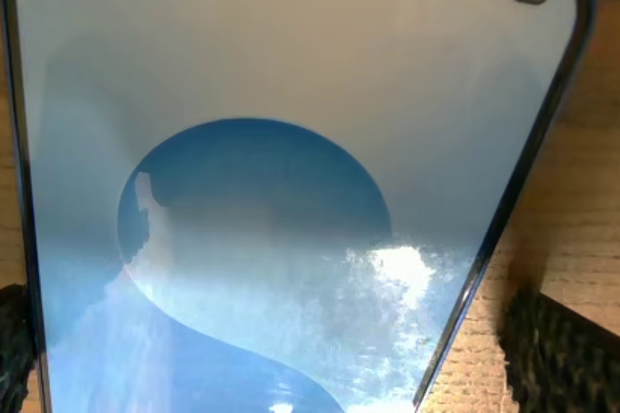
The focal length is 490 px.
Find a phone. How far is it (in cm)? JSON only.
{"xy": [291, 61], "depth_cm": 6.6}
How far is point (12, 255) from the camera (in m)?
0.095
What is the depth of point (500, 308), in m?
0.095
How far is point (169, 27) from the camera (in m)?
0.065
